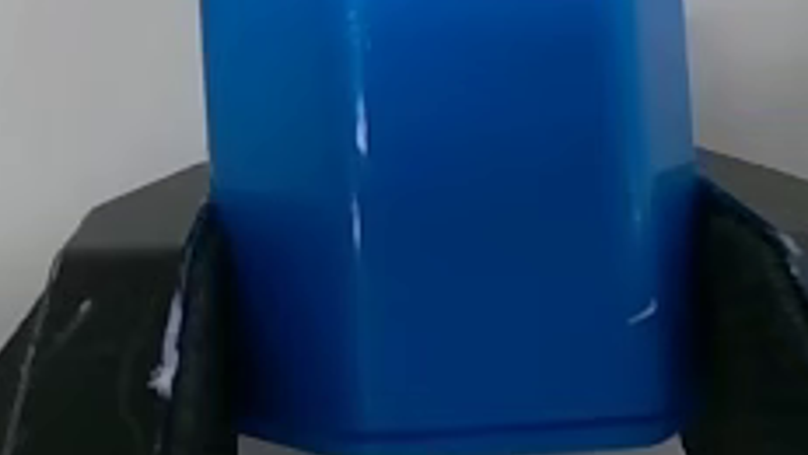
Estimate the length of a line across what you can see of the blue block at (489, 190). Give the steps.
True size ≈ 3.0 cm
Edges: (218, 207), (693, 178)
Size in the image = √((693 − 218)² + (207 − 178)²) = 476 px
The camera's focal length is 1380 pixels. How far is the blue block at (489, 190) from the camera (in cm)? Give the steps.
Depth = focal length × true size ÷ size in the image = 1380 × 3.0 ÷ 476 = 8.7 cm
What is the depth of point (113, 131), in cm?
10.6
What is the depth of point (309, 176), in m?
0.08
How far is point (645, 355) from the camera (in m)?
0.08
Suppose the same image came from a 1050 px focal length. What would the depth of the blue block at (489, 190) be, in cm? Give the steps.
Depth = focal length × true size ÷ size in the image = 1050 × 3.0 ÷ 476 = 6.6 cm
